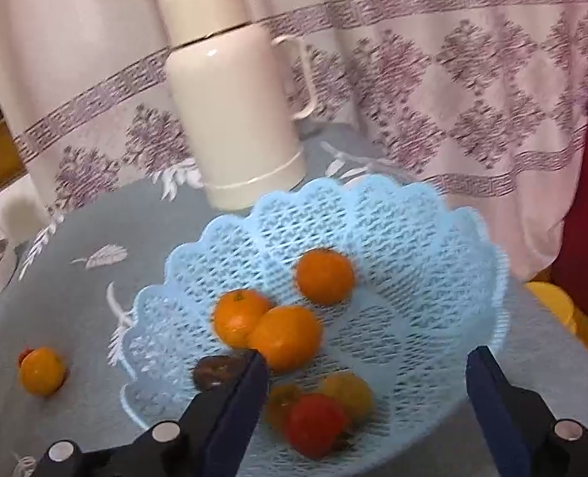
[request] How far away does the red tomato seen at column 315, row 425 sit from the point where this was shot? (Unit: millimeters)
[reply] 152 mm or so.
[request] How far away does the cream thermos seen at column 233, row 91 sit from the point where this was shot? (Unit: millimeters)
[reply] 359 mm or so.
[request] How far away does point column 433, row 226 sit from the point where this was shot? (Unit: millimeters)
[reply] 229 mm or so.
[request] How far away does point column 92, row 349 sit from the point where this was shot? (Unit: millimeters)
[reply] 292 mm or so.
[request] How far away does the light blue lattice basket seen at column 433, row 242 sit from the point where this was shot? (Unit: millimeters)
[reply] 228 mm or so.
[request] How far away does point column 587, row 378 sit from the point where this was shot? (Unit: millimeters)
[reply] 148 mm or so.
